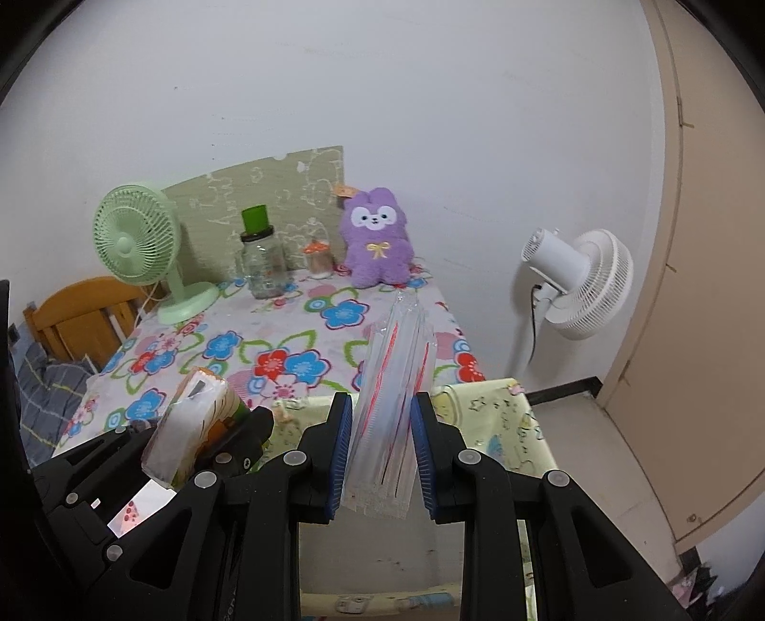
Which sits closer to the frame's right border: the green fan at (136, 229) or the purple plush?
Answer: the purple plush
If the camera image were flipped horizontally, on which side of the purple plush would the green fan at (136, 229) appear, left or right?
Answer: right
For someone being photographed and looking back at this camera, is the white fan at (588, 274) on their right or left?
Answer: left
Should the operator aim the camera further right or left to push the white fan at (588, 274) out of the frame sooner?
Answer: left
